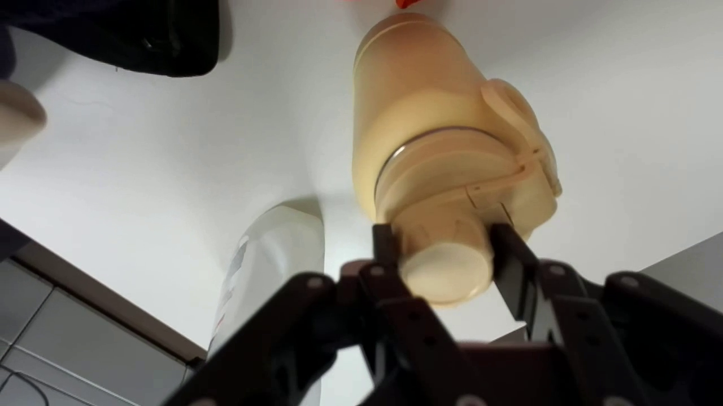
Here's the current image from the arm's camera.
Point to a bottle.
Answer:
(414, 96)
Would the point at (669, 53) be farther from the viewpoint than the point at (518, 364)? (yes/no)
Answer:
yes
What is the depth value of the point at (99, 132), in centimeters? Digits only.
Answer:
41.2
